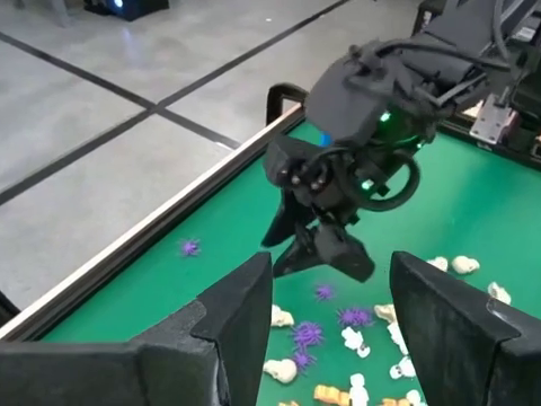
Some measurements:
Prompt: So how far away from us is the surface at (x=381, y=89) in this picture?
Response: Approximately 0.27 metres.

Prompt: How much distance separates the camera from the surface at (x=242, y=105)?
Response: Approximately 2.26 metres.

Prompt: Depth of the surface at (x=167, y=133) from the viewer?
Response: Approximately 2.03 metres.

